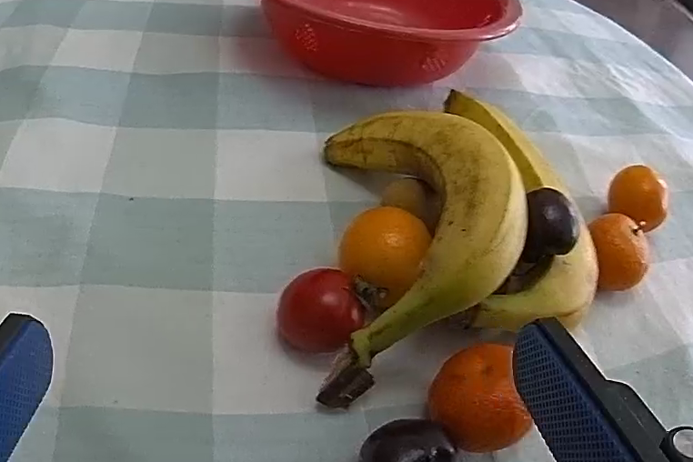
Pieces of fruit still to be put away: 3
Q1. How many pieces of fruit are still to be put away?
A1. There are 3 pieces of fruit still to be put away.

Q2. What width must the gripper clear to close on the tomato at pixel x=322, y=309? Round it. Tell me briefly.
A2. The breadth of the tomato at pixel x=322, y=309 is about 3 cm.

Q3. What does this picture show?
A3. A pile of fruit, including bananas, orange fruits, dark plum-like fruits and a tomato, sits near a red bowl on a checked tablecloth, with gripper jaws at the lower edges.

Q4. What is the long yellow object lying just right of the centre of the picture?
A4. It is a banana.

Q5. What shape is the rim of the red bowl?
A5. Round

